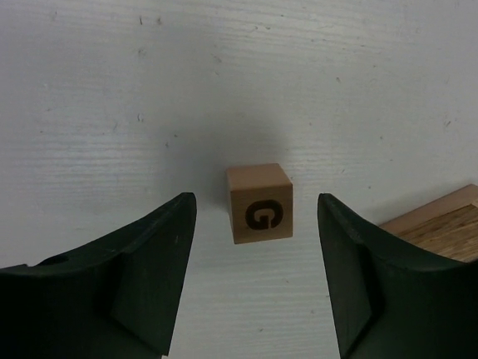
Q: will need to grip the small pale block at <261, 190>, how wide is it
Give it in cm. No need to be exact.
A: around 3 cm
